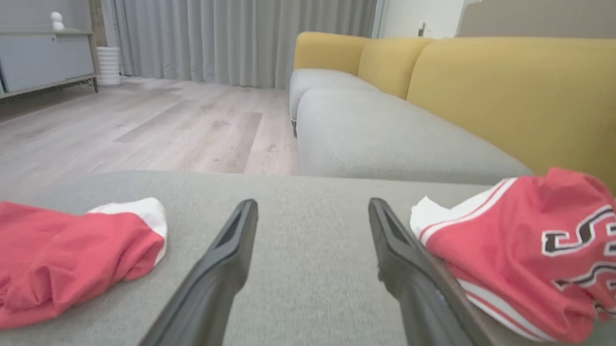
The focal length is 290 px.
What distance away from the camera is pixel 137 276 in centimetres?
22.9

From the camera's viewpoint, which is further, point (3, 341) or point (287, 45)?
point (287, 45)

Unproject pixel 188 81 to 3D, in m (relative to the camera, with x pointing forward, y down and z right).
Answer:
(3.464, -1.105, -1.444)

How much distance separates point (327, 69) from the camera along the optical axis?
277.3cm

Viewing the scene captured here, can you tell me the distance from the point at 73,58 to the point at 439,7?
2721 mm

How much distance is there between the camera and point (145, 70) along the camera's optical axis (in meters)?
3.446

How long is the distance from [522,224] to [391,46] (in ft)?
6.650

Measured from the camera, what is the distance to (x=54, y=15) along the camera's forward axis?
219.2 centimetres

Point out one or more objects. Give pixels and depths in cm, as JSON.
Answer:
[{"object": "garment", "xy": [538, 254], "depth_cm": 20.0}]

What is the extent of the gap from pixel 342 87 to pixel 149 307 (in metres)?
1.493

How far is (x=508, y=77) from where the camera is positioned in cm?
90.1

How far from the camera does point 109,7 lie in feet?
10.105

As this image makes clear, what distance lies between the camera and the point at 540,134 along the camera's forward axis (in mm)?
758

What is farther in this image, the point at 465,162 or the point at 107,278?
the point at 465,162

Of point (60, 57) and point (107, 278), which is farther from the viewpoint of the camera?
point (60, 57)

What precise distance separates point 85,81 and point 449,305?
11.232 feet

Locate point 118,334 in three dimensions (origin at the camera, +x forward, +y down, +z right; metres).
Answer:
(0.187, 0.111, -0.131)

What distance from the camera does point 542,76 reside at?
30.46 inches
